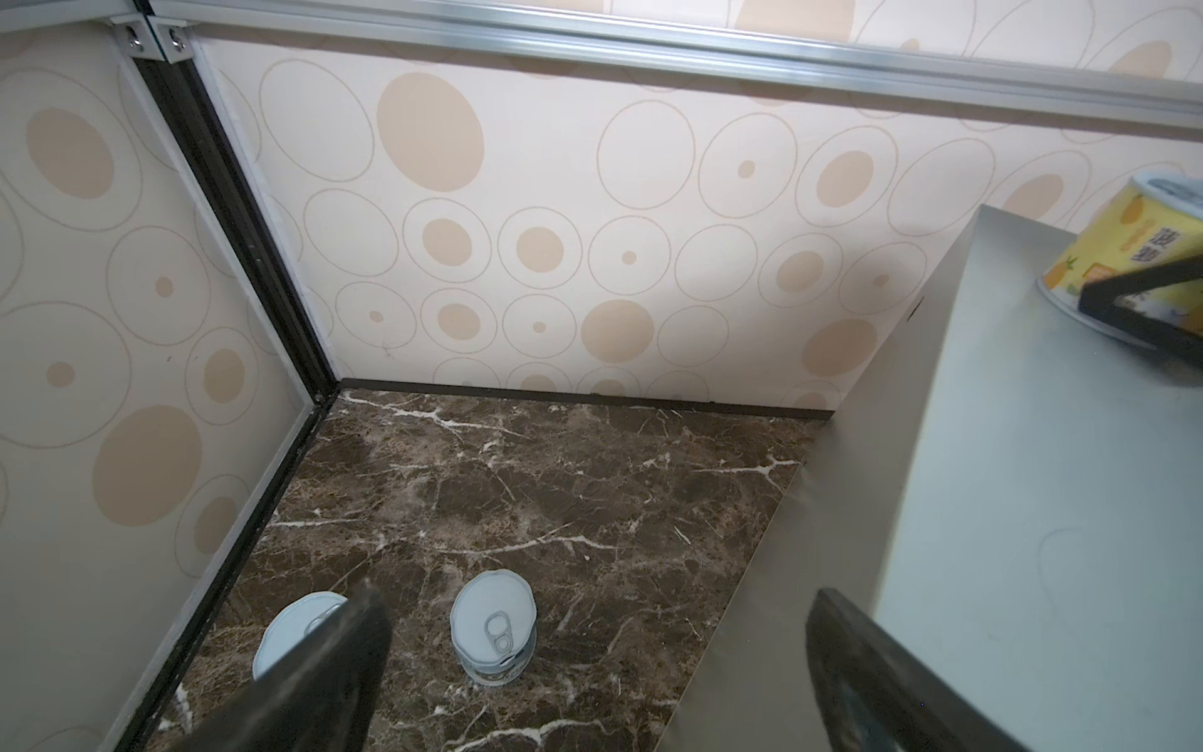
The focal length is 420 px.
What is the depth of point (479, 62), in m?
0.39
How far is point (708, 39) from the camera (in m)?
0.36
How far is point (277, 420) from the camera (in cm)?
57.5
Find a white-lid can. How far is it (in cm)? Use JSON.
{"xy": [495, 612], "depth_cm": 37.6}
